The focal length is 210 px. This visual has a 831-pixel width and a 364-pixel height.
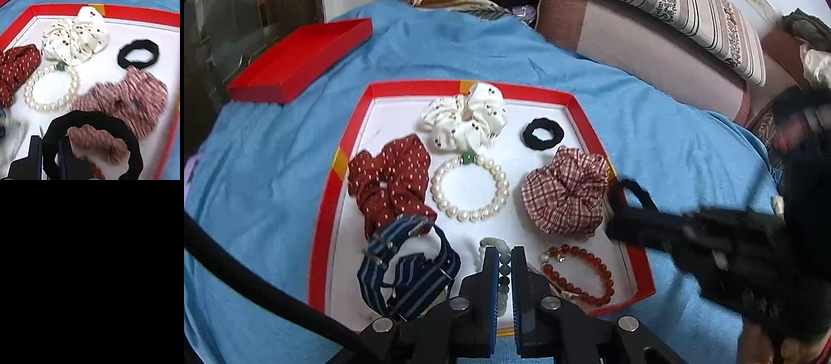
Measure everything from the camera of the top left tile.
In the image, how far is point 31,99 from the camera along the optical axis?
0.241 meters

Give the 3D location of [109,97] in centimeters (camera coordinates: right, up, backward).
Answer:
(1.7, -0.6, -18.3)

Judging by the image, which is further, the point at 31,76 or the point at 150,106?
the point at 31,76

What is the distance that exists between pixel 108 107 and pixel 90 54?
0.095 m

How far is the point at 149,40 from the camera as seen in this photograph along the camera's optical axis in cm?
24.1

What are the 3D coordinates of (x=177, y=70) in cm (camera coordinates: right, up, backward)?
(9.9, 2.0, -22.2)

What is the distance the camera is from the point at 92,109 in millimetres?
184

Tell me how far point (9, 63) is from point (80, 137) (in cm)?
14.4

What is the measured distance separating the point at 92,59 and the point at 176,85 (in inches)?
4.12

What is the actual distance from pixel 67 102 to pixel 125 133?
11.7 centimetres

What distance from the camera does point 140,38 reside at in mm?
263

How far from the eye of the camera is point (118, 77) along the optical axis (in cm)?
23.4

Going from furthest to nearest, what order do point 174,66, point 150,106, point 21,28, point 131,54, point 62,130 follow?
point 21,28
point 131,54
point 174,66
point 150,106
point 62,130

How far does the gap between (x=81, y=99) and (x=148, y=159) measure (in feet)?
0.269

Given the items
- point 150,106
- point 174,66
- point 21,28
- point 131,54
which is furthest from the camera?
point 21,28

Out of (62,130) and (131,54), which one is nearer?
(62,130)

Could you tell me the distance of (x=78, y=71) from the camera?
252mm

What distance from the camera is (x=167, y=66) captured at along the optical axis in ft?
0.751

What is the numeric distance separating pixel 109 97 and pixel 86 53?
0.086m

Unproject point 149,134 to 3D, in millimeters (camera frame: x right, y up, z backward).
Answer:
(55, -40, -188)

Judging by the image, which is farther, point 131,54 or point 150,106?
point 131,54

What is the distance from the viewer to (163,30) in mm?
265

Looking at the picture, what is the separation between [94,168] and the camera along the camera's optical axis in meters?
0.178
